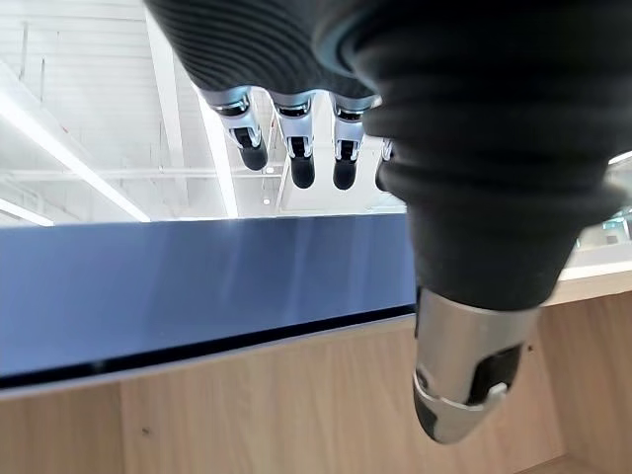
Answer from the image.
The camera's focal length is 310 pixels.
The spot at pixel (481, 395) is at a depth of 7 cm.
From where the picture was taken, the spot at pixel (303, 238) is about 11 cm away.
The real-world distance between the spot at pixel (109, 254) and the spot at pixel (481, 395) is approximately 11 cm.
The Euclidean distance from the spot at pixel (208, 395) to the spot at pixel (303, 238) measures 32 cm.
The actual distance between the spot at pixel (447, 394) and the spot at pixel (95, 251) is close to 10 cm.
